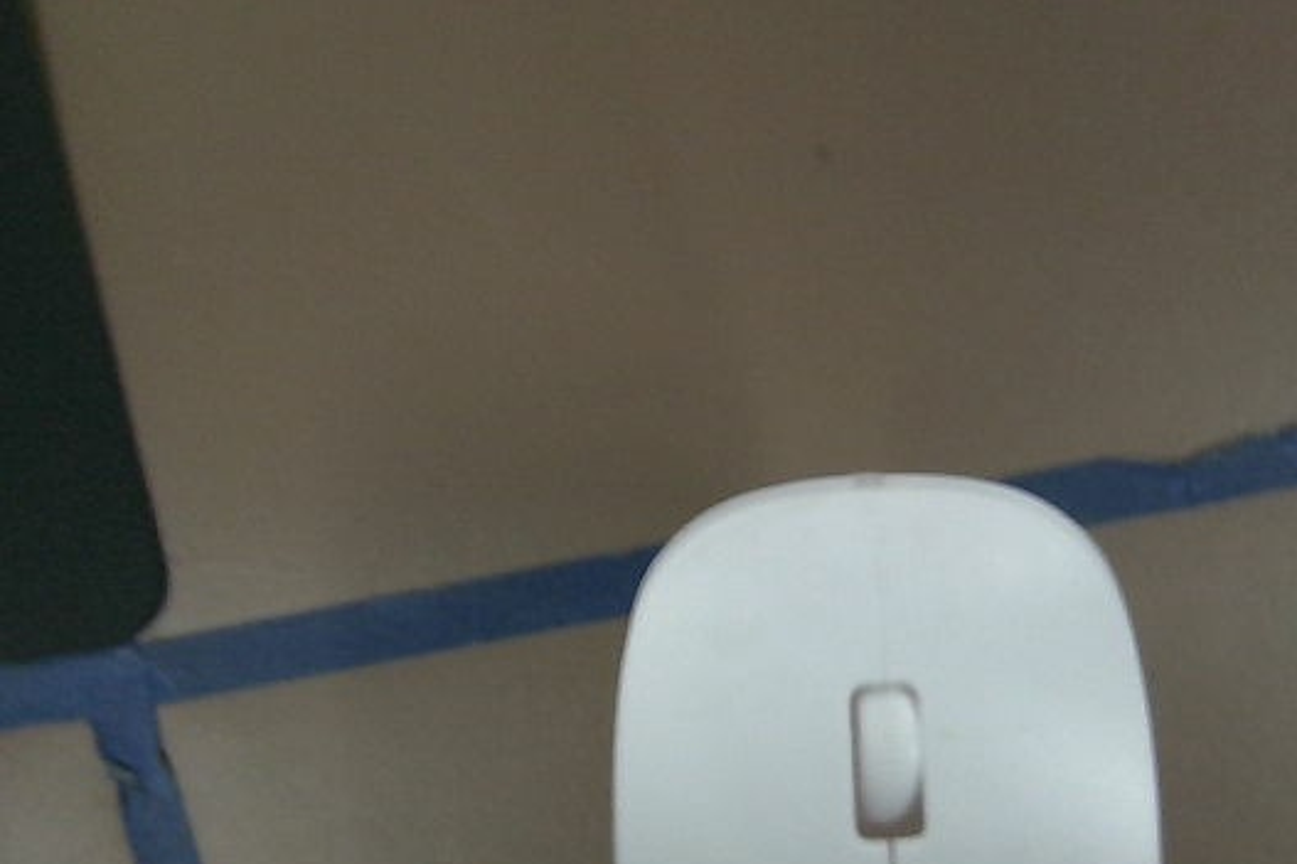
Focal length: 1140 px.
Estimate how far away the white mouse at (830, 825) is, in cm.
12.6
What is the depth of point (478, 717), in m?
0.177
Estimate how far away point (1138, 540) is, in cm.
17.8
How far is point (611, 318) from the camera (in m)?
0.168
